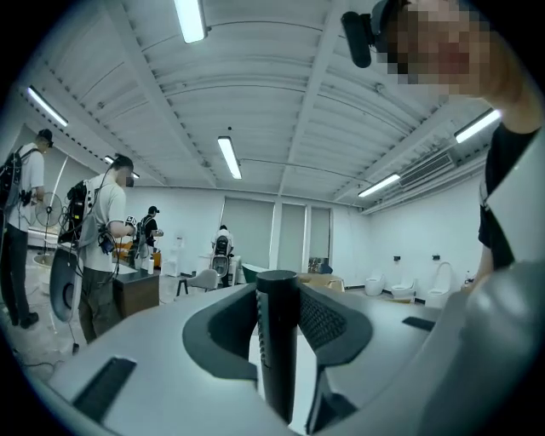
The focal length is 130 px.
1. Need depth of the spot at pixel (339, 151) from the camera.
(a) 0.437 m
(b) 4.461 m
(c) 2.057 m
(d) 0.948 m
c
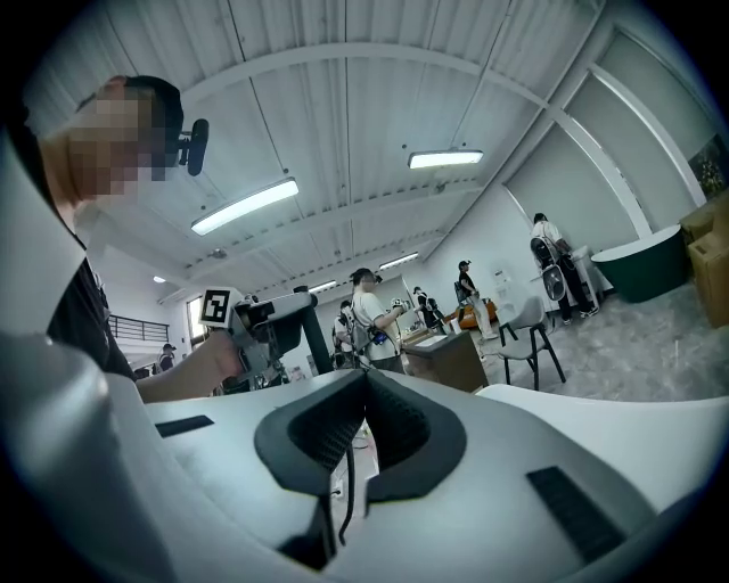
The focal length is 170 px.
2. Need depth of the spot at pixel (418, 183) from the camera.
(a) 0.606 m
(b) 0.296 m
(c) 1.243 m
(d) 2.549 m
d
